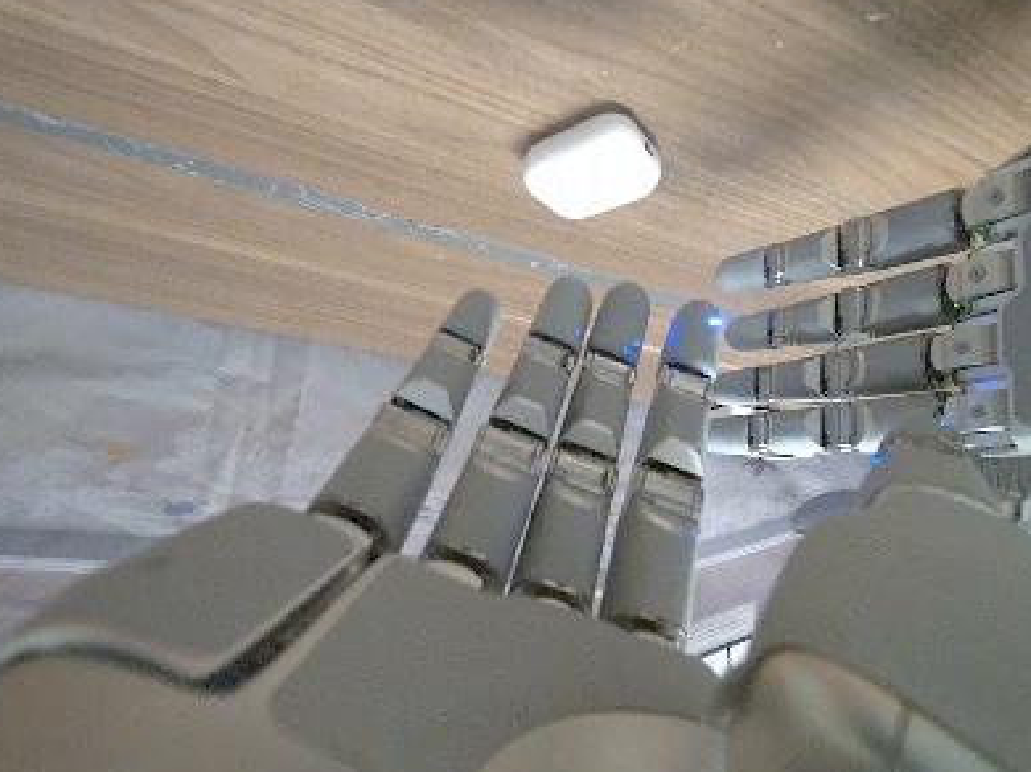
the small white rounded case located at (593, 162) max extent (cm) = 6
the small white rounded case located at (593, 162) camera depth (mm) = 253
